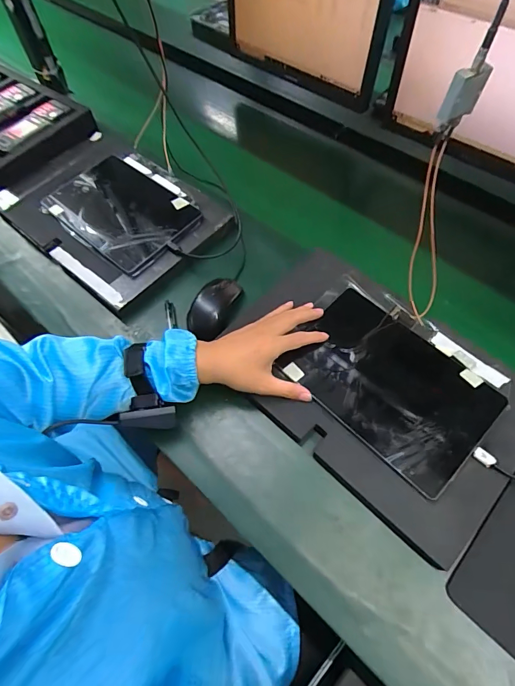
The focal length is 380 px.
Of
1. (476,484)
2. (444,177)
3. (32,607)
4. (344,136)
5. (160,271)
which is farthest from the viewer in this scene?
(344,136)

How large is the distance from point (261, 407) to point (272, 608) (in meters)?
0.299

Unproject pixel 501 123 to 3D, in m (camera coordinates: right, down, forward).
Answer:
(0.372, -0.336, 0.587)

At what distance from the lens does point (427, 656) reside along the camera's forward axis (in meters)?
0.393

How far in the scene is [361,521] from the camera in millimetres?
458

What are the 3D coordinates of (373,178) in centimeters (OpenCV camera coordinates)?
(25.2, -35.8, 83.4)

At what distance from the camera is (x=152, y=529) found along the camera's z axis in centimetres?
41.0

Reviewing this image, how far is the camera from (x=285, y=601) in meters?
0.563

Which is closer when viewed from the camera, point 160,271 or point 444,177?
point 160,271

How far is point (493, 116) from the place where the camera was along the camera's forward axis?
0.581 metres

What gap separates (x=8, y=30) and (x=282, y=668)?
4.338 ft

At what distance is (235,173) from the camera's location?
744 mm

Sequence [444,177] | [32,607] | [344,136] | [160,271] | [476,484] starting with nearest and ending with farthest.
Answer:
[32,607] → [476,484] → [160,271] → [444,177] → [344,136]

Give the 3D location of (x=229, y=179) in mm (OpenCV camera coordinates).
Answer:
(-54, -317, 744)

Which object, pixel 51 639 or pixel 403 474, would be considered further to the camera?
pixel 403 474

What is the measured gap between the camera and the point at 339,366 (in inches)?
37.45

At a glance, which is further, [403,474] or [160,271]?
[160,271]

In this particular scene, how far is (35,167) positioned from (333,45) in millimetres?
598

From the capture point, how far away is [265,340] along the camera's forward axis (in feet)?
1.590

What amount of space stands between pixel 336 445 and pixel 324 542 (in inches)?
4.38

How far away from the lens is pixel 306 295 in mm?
562

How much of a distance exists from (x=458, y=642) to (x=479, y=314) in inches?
17.13

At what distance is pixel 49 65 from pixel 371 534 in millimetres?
962
